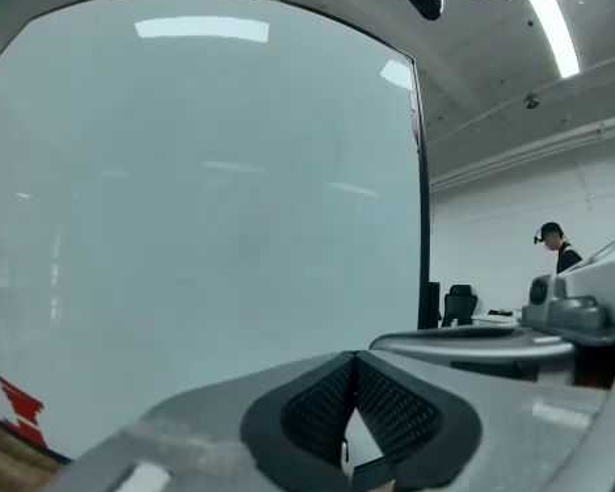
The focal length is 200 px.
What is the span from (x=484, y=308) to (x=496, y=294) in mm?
293

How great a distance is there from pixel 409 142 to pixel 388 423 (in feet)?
1.263

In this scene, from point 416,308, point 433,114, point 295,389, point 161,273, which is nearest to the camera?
point 295,389

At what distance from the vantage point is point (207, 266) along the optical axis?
8.70 inches

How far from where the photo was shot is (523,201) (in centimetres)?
180.6

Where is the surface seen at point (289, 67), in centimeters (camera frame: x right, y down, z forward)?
(-4.1, -28.7, 26.0)

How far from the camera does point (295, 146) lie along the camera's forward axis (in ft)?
0.833

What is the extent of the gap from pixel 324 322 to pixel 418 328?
6.48 inches

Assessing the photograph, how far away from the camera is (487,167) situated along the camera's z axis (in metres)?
2.279

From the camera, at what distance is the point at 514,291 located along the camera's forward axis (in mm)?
1813

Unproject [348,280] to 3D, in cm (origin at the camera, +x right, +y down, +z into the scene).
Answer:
(5.3, 4.6, 25.7)

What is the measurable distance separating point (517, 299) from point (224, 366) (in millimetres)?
3397

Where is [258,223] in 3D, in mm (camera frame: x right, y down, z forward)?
(-58, -26, 238)

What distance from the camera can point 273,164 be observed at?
0.245m

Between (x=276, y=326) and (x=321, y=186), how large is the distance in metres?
0.187

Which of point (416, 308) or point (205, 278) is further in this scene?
point (416, 308)

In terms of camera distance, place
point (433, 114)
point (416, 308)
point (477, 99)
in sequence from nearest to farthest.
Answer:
point (416, 308) → point (477, 99) → point (433, 114)

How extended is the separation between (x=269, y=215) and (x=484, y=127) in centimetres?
367.1

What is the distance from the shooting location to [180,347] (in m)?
0.205

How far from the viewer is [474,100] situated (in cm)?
174.7

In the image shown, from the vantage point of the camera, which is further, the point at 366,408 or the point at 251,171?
the point at 251,171

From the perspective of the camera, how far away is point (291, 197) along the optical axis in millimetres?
249
